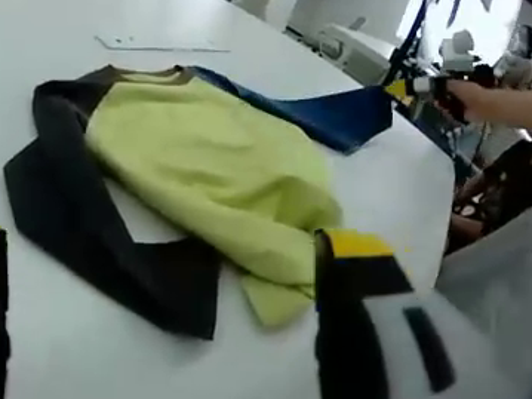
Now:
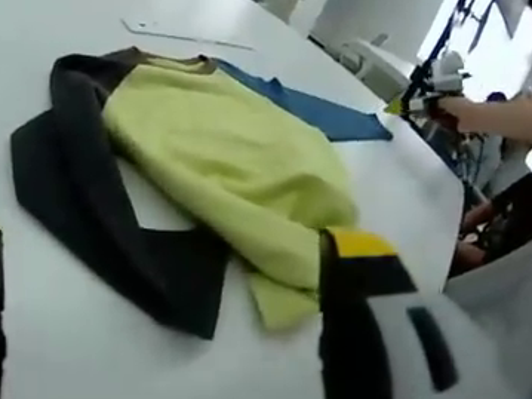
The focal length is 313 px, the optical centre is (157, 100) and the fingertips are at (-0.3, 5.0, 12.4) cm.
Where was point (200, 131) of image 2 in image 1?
[181, 143]
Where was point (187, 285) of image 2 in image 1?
[183, 291]
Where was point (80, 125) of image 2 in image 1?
[66, 149]
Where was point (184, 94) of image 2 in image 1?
[162, 107]
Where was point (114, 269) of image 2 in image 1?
[112, 282]
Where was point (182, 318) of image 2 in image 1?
[182, 321]
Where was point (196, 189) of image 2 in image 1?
[182, 201]
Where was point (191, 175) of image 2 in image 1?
[176, 188]
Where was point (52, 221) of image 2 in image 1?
[50, 244]
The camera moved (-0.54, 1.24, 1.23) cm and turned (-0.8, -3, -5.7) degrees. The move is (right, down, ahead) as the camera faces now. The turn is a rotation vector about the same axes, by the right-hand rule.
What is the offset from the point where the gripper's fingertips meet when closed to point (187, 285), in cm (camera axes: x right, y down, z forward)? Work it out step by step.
Match in image 1: (183, 291)
Lens distortion: too large to triangulate
Depth by eye ≈ 17.0 cm
Right of the camera ≈ 1.9 cm
Down from the camera ≈ 11.5 cm
Offset = (right, down, depth) - fingertips = (1.9, 11.5, 17.0) - (-0.3, 5.0, 12.4) = (2.2, 6.5, 4.6) cm
Between the fingers? no
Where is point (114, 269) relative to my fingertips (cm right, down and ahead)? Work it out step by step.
Match in image 1: (112, 282)
Lens distortion: too large to triangulate
Depth by eye ≈ 17.3 cm
Right of the camera ≈ -2.6 cm
Down from the camera ≈ 10.5 cm
Offset = (right, down, depth) - fingertips = (-2.6, 10.5, 17.3) - (-0.3, 5.0, 12.4) = (-2.3, 5.5, 4.9) cm
Between the fingers? no
